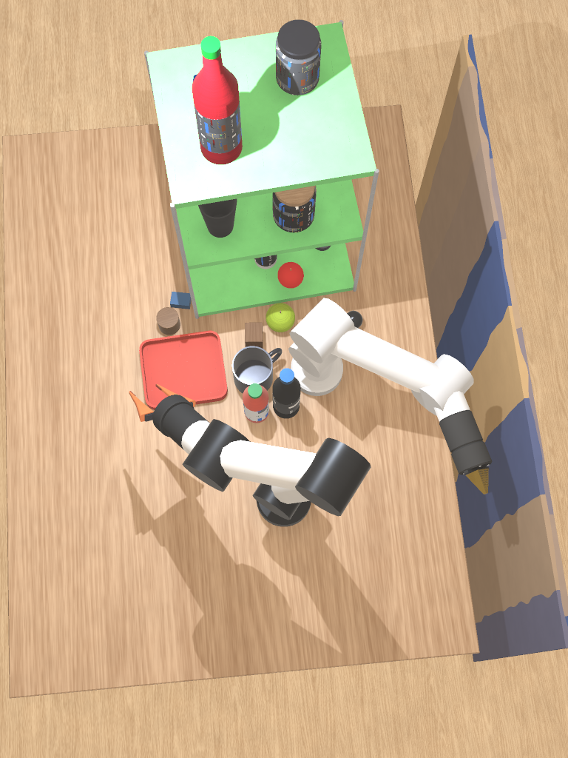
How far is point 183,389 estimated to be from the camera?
228.5cm

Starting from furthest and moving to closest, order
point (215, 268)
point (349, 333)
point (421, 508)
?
point (215, 268)
point (421, 508)
point (349, 333)

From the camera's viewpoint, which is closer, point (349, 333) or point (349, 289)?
point (349, 333)

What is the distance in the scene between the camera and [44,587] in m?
2.158

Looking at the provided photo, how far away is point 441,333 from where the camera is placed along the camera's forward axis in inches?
111.74

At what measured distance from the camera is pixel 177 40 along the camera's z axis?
3.362 meters

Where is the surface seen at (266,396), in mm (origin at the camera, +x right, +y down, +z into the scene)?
(-37, 37, 2156)

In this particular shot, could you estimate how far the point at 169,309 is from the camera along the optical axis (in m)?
2.294

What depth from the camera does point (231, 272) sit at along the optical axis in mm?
2354

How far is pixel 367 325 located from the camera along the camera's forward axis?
2.335 metres

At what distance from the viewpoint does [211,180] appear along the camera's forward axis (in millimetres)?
1814

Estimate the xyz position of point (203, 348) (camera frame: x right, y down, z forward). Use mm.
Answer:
(-183, -70, 2314)

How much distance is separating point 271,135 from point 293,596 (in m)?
0.957

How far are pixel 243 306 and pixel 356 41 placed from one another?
4.739 ft

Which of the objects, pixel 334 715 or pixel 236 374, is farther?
pixel 334 715

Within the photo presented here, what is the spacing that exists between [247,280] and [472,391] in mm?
623

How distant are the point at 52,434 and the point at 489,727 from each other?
142.5 centimetres
